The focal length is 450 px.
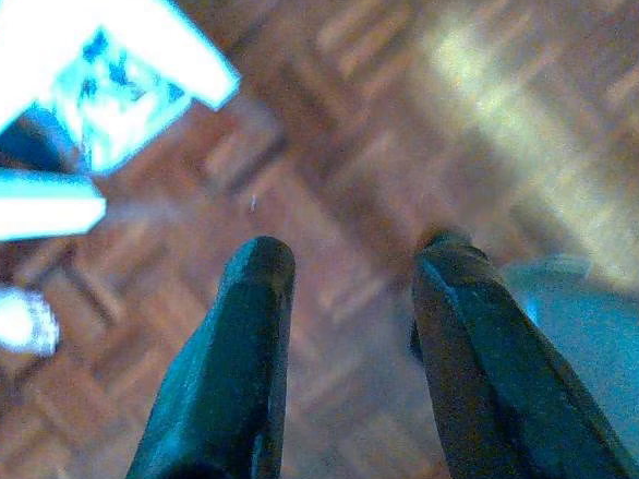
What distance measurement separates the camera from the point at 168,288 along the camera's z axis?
723 mm

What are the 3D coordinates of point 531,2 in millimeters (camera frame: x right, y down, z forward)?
(300, -335, 621)

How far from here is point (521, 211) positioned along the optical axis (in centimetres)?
64.6

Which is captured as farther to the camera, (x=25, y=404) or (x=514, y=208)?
(x=25, y=404)

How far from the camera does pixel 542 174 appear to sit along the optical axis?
2.097 feet

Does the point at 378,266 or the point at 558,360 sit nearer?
the point at 558,360

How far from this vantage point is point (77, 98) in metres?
0.628

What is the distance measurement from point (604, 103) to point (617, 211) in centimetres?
15.5

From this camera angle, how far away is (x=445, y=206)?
2.156 ft

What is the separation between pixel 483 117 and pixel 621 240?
26.7 cm

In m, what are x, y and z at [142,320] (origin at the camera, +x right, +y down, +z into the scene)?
(-0.293, 0.133, 0.734)

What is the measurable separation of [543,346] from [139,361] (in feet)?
2.558

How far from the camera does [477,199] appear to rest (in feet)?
2.137

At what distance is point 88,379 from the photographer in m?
0.756

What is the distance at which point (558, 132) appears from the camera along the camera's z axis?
24.92 inches

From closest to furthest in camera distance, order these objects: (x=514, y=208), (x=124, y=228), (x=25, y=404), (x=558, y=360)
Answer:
1. (x=558, y=360)
2. (x=514, y=208)
3. (x=124, y=228)
4. (x=25, y=404)

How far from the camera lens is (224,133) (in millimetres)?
682

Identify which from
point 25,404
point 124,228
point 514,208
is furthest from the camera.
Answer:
point 25,404

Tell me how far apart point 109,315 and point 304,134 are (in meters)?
0.440

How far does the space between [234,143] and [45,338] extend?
1.475 feet

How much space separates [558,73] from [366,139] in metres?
0.286

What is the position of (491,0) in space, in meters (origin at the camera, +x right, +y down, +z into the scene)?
(0.244, -0.339, 0.625)
